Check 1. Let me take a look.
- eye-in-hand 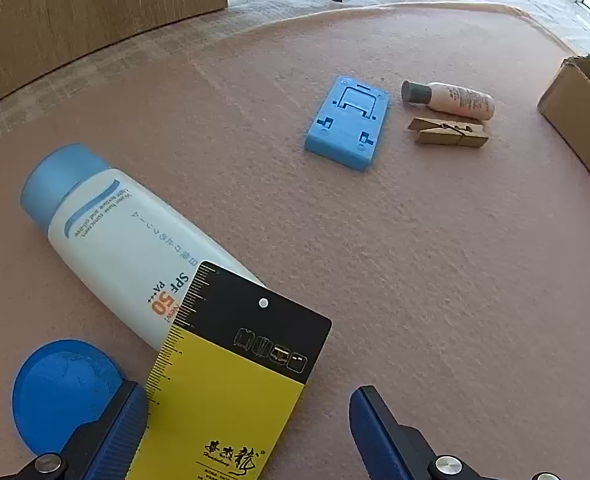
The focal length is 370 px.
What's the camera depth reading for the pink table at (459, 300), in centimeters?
17.2
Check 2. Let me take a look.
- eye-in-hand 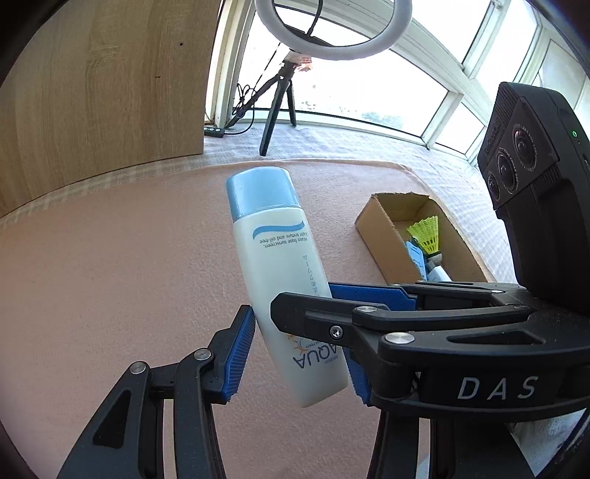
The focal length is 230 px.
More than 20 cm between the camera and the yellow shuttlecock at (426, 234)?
yes
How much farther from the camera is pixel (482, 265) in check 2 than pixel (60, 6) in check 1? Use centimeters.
24.6
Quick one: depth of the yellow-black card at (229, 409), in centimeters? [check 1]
11.5
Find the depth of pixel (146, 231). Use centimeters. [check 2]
24.4
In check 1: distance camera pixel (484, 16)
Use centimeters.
39.9
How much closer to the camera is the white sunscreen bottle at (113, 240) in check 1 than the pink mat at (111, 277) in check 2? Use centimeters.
6.8
